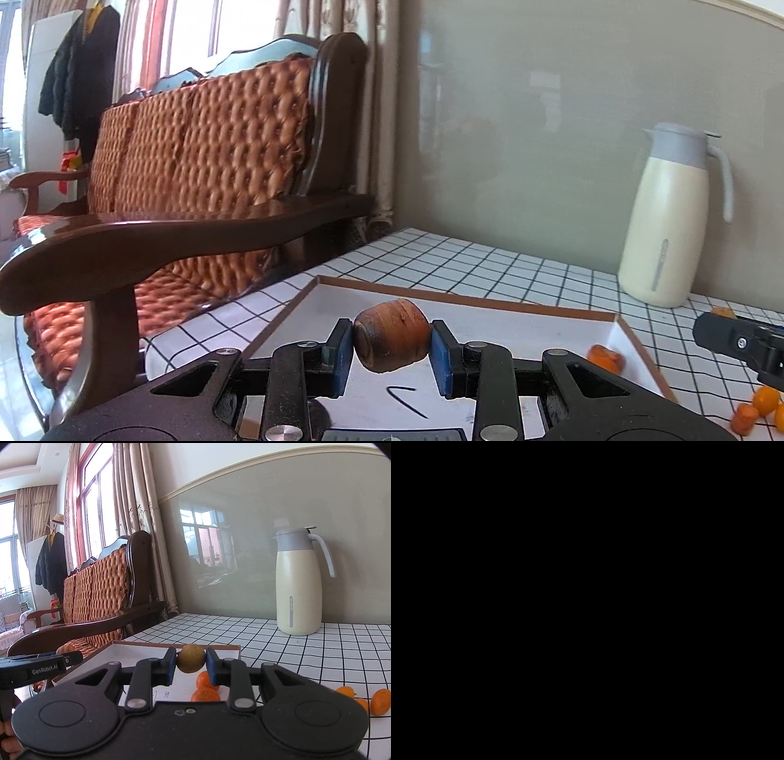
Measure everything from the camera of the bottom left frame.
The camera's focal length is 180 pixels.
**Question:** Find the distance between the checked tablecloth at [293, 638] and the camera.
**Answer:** ~15.8 inches.

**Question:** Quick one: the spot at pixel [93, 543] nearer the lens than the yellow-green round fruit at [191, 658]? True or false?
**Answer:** False.

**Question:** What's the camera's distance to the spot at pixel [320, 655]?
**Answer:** ~11.8 inches.

